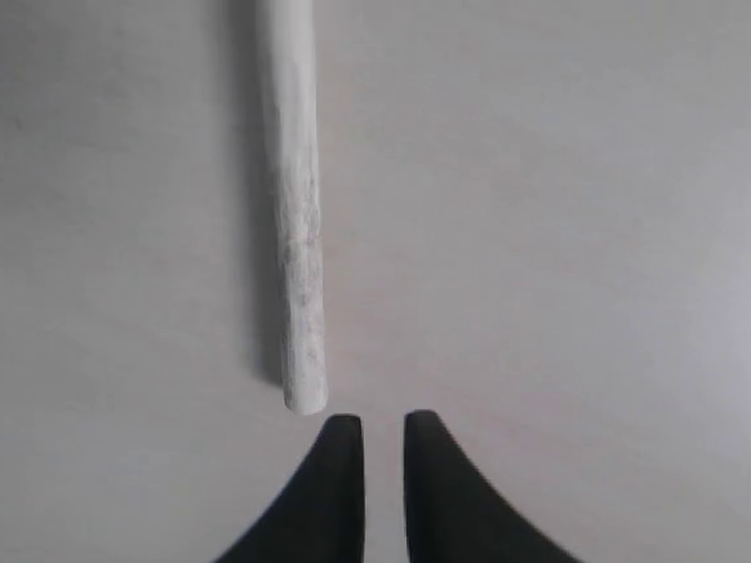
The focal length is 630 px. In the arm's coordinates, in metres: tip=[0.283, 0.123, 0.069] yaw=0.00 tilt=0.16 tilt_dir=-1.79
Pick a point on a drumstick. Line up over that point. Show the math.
Drumstick: pixel (300, 207)
Spot straight below the gripper: (385, 267)
Offset right in the image ≈ -0.023 m
Offset up in the image ≈ 0.021 m
Image right, in the arm's axes = (cos(yaw), sin(yaw)) = (cos(0.00), sin(0.00)) = (1.000, 0.000)
Image up, in the arm's axes = (-sin(yaw), cos(yaw)) = (0.000, 1.000)
Move = offset right × image right + offset up × image up = -0.023 × (1.000, 0.000) + 0.021 × (0.000, 1.000) = (-0.023, 0.021) m
New position = tip + move = (0.283, 0.123) + (-0.023, 0.021) = (0.260, 0.144) m
Length of the move = √((-0.023)² + 0.021²) = 0.031 m
Lined up before moving (within 0.02 m)? 0.031 ≥ 0.02, so no
